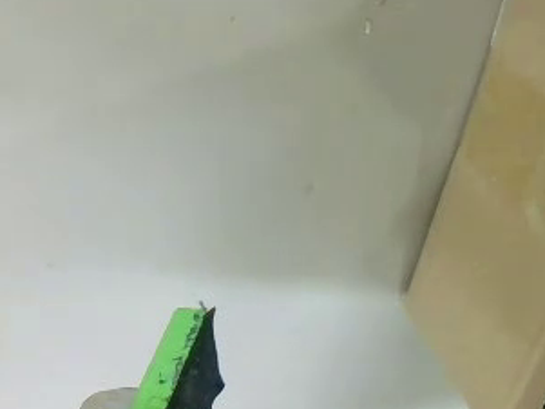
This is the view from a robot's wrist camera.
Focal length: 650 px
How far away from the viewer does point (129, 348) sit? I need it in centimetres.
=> 29.6
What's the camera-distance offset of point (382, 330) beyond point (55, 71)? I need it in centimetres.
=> 10.6
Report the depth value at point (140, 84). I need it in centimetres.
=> 24.6
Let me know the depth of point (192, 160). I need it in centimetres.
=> 26.6
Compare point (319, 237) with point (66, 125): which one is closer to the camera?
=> point (66, 125)
